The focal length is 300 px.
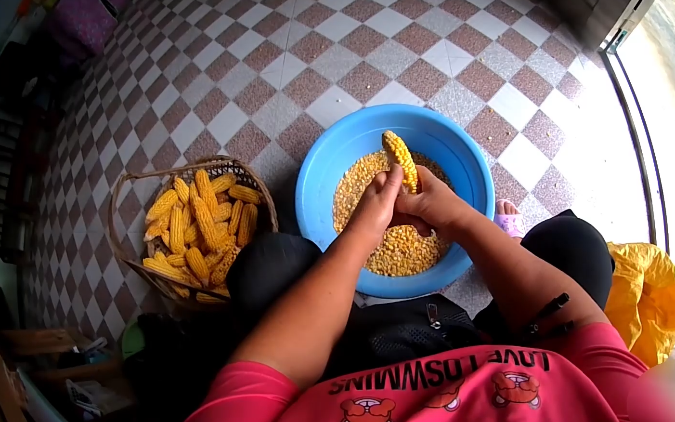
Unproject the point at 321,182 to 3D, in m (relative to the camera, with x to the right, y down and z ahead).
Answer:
(-0.040, -0.071, 0.751)

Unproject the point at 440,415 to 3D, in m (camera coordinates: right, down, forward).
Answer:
(0.070, 0.143, 0.162)

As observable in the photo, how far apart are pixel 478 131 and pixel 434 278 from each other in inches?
18.50

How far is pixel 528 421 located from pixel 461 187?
2.122ft

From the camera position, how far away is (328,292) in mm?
339

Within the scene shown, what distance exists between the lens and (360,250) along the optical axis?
0.38m

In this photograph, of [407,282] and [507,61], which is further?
[507,61]

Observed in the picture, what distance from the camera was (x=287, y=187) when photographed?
90.2 centimetres

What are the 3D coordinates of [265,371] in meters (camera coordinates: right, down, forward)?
(-0.072, 0.155, 0.251)

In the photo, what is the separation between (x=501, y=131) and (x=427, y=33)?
0.45 m

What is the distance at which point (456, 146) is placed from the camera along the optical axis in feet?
2.16

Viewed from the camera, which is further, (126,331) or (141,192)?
(141,192)

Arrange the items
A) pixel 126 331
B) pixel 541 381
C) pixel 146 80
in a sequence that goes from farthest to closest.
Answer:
1. pixel 146 80
2. pixel 126 331
3. pixel 541 381

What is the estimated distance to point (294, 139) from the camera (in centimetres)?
91.5

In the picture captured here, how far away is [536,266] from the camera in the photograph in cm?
27.7

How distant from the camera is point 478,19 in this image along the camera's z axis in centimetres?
84.6

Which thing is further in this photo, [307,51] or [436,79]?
[307,51]

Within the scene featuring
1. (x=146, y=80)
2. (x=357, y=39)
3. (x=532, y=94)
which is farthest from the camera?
(x=146, y=80)

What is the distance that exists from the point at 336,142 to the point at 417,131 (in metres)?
0.21

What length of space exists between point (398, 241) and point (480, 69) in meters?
0.65

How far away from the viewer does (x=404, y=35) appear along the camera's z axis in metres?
0.90

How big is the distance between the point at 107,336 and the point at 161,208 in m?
0.70

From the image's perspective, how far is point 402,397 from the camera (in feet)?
0.64
